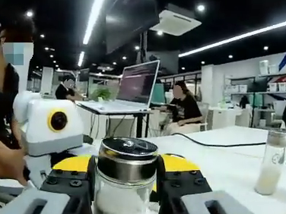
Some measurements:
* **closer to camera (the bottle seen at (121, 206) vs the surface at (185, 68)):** The bottle seen at (121, 206).
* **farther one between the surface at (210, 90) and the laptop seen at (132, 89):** The surface at (210, 90).
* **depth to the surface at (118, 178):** 9.7 cm.
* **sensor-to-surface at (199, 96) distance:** 560.2 cm.
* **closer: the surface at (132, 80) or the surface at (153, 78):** The surface at (153, 78).
